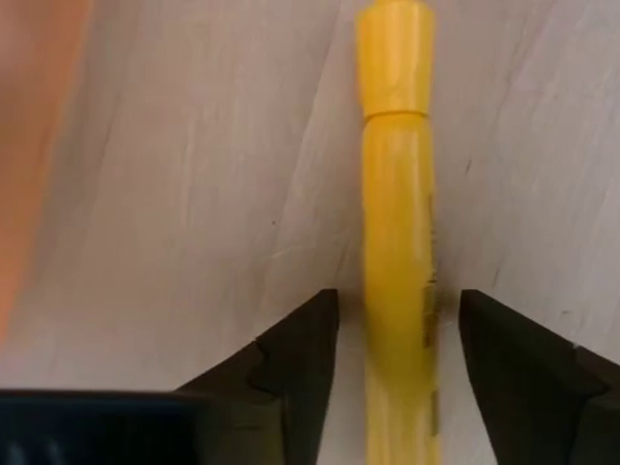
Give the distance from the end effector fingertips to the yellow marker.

3 cm

